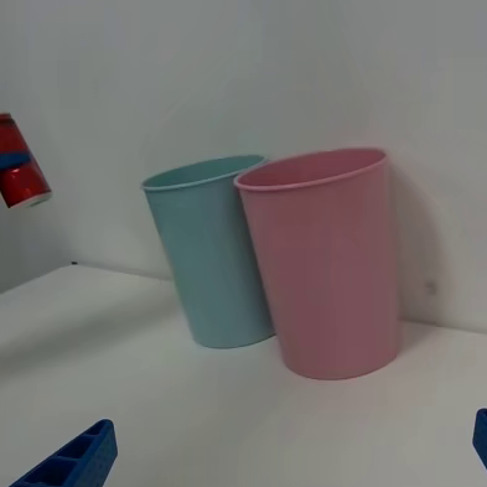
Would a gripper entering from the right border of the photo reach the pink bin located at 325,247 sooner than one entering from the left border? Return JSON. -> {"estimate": "yes"}
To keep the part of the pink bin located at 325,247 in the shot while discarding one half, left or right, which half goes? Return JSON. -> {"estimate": "left"}
